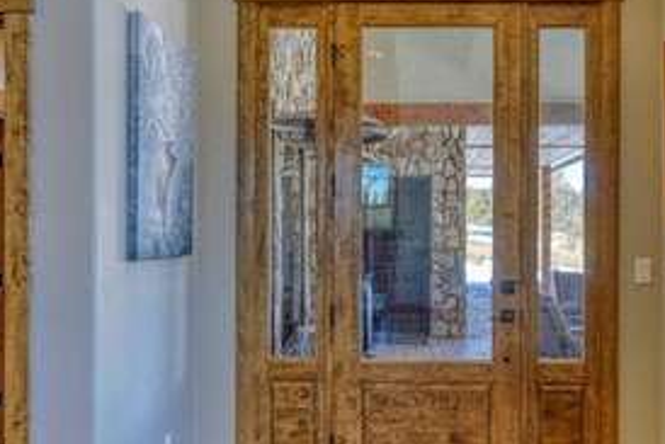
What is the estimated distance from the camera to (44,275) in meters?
2.54

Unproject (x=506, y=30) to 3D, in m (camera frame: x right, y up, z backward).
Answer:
(0.85, 0.94, -3.70)

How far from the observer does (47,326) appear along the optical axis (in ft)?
8.32

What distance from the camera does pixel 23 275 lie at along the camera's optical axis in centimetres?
254

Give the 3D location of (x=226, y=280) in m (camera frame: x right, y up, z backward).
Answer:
(-0.51, -0.29, -3.82)

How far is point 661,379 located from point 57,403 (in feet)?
8.84

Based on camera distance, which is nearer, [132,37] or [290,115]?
[132,37]

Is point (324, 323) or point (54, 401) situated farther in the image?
point (324, 323)

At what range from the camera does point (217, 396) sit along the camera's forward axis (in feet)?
12.4

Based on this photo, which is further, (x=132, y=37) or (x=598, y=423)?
(x=598, y=423)

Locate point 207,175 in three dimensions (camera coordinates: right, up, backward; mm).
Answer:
(-608, 227, -3818)

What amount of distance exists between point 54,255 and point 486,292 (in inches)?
80.6

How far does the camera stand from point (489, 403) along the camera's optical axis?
3.71 m

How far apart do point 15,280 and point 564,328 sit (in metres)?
2.48

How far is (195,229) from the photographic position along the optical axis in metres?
3.77

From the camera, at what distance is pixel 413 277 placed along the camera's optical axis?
3771mm

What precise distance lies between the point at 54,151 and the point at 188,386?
1527 millimetres

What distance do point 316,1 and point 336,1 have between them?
0.31 ft

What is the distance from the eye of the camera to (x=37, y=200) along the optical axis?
2556 mm

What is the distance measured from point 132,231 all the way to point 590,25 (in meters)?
2.38

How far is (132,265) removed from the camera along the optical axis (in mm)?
2911
